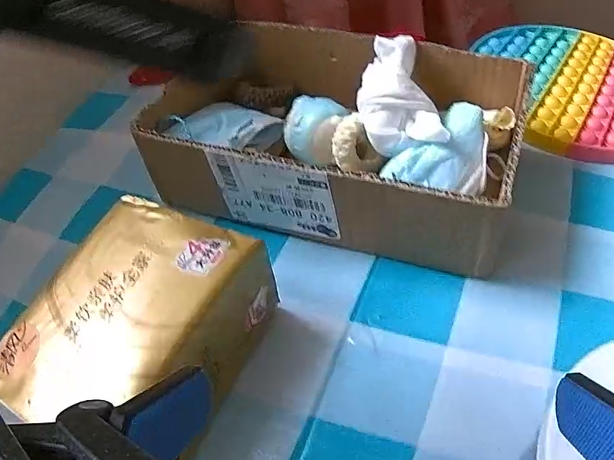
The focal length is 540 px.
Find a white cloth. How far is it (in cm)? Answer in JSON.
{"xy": [393, 94], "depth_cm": 30.7}
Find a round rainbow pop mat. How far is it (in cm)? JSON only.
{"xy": [598, 94], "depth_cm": 40.9}
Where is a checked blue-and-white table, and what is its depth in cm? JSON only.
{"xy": [404, 304], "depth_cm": 29.2}
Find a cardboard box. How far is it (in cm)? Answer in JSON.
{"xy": [404, 217], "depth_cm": 27.7}
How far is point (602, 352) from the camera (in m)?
0.191
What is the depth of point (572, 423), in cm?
12.1
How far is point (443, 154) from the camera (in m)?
0.303
